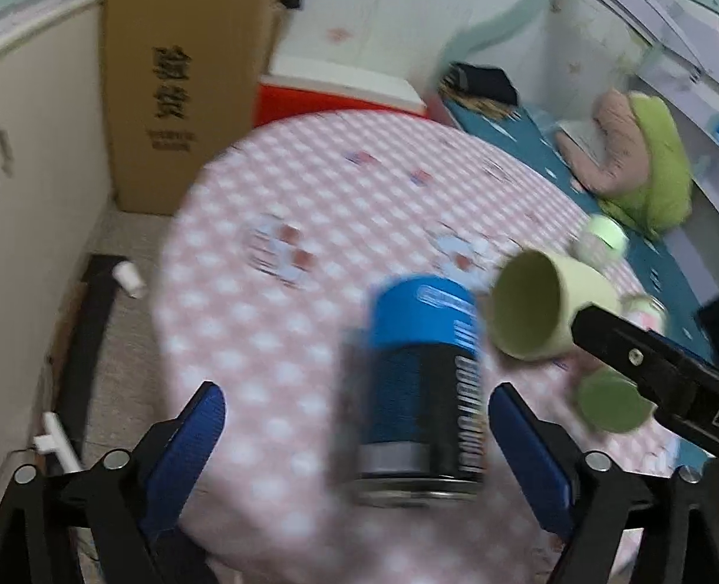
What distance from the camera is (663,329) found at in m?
0.252

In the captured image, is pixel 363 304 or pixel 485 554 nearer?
pixel 485 554

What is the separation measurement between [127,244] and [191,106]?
0.498 meters

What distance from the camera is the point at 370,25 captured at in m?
1.290

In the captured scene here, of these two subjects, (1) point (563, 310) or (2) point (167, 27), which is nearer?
(1) point (563, 310)

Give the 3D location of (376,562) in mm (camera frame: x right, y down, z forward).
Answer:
(9, 139, 149)

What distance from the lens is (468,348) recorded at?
0.170 meters

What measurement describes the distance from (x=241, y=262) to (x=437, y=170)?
26.0 centimetres

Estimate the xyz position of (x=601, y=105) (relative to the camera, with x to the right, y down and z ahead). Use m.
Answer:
(1.147, -0.877, 1.268)

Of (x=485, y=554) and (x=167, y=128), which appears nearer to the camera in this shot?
(x=485, y=554)

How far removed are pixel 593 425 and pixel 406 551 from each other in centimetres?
18.7

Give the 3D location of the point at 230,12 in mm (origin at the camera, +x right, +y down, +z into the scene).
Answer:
(-307, -671, 639)

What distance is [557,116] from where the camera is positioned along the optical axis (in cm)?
169.9

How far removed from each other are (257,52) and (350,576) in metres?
1.000

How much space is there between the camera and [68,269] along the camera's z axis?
78.0cm

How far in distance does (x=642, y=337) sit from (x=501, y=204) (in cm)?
32.1

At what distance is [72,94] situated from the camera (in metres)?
0.582

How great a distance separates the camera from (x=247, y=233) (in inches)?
10.12

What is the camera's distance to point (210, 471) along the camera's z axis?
0.156 metres

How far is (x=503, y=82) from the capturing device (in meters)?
1.335

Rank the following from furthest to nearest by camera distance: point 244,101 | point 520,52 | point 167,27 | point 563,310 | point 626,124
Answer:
point 520,52
point 626,124
point 244,101
point 167,27
point 563,310

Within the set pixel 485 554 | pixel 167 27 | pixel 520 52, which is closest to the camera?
pixel 485 554

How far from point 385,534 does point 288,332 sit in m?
0.131
